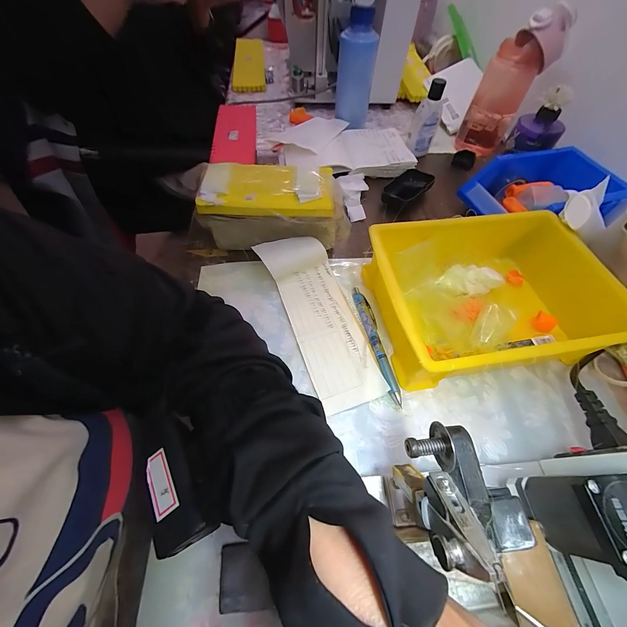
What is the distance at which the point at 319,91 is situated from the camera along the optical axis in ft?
2.015

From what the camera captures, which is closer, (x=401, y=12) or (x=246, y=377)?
(x=246, y=377)

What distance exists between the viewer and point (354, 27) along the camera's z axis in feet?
1.477

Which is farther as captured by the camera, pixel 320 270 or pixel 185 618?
pixel 320 270

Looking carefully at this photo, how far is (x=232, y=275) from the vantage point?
0.362 m

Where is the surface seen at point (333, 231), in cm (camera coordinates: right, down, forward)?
(2.6, -10.8, 35.9)

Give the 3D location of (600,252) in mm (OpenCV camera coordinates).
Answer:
(340, -72, 325)

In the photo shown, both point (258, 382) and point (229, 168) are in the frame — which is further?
point (229, 168)

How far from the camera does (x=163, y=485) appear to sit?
15.6cm

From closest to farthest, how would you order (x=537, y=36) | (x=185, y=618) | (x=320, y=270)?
1. (x=185, y=618)
2. (x=320, y=270)
3. (x=537, y=36)

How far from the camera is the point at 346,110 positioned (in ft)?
1.819

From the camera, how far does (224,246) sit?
37.6cm

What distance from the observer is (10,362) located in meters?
0.122

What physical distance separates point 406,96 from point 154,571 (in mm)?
905

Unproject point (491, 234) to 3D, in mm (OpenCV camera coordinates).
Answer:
(215, -95, 331)

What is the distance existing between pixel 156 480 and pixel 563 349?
0.326 metres

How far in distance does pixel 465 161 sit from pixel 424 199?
0.499 feet

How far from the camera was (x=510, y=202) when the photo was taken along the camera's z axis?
1.330 ft

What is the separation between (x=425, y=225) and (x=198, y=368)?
11.33 inches

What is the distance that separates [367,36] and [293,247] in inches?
16.08

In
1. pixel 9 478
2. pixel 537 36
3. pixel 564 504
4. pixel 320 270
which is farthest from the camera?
pixel 537 36

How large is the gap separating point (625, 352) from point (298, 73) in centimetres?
78.7

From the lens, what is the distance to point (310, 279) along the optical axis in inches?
14.00
